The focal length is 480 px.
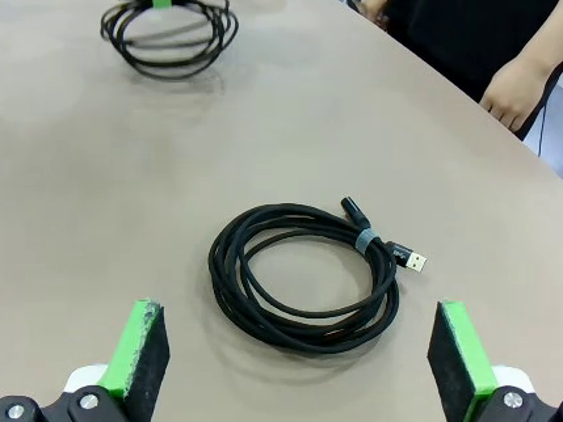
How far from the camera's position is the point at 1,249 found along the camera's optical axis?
0.32 metres

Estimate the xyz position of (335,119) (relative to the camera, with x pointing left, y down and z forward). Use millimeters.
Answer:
(-58, -99, 502)

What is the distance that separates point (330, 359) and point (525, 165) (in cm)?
35.7

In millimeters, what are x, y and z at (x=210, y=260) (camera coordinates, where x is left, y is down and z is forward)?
(50, 34, 328)

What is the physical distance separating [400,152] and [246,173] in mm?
167

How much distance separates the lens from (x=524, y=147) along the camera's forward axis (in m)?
0.53

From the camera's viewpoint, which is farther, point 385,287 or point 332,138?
point 332,138

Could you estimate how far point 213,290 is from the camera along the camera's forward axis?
1.076ft

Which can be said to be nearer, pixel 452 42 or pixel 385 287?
pixel 385 287

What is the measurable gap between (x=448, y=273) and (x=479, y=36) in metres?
0.54

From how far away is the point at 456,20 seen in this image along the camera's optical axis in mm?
750

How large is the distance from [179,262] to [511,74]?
55.5 centimetres

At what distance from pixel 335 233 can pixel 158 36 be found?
399mm

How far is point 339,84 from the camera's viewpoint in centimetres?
55.8

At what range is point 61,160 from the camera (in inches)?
15.79

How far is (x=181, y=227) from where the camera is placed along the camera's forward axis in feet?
1.20

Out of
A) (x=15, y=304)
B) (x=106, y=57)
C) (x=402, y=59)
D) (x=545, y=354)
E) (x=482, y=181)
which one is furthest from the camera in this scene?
(x=402, y=59)

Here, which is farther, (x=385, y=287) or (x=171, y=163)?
(x=171, y=163)

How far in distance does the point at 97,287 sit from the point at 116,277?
16 millimetres

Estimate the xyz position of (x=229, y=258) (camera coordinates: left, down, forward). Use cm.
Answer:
(3.6, 3.3, 32.5)

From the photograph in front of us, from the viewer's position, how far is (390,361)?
30.6 cm

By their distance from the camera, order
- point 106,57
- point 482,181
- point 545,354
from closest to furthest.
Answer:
1. point 545,354
2. point 482,181
3. point 106,57

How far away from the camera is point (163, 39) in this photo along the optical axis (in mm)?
588
